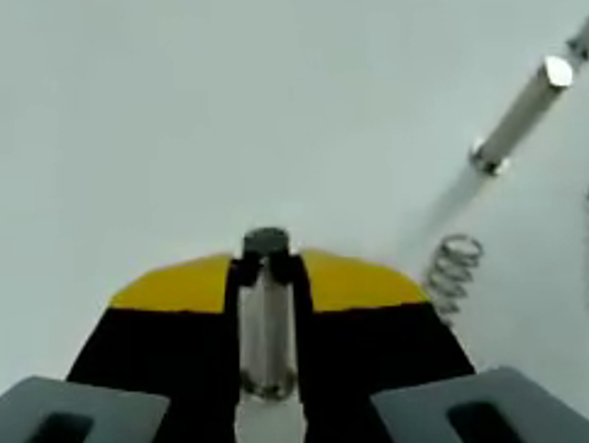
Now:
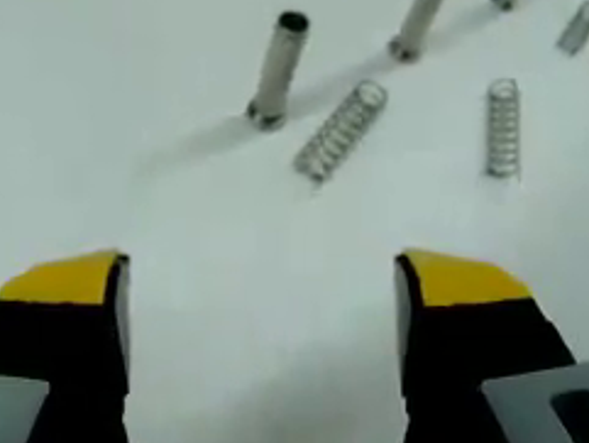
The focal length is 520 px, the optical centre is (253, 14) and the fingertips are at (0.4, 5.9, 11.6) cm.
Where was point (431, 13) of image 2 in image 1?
[525, 127]
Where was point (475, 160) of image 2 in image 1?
[583, 283]
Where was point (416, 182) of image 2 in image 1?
[522, 326]
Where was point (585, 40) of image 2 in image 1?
out of view
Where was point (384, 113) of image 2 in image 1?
[476, 257]
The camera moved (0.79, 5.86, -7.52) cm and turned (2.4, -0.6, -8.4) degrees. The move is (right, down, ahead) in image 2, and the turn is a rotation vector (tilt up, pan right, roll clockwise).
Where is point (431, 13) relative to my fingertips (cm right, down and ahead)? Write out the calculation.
Same point in image 1: (525, 127)
Lens distortion: too large to triangulate
Estimated depth ~ 23.1 cm
Right of the camera ~ 8.3 cm
Down from the camera ~ -0.1 cm
From the fingertips = (right, down, depth) - fingertips = (8.3, -0.1, 23.1) - (0.4, 5.9, 11.6) = (7.9, -6.0, 11.5) cm
Between the fingers? no
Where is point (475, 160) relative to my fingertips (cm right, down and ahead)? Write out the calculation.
Same point in image 1: (583, 283)
Lens distortion: too large to triangulate
Estimated depth ~ 21.5 cm
Right of the camera ~ 10.1 cm
Down from the camera ~ 6.6 cm
From the fingertips = (right, down, depth) - fingertips = (10.1, 6.6, 21.5) - (0.4, 5.9, 11.6) = (9.7, 0.7, 9.9) cm
Between the fingers? no
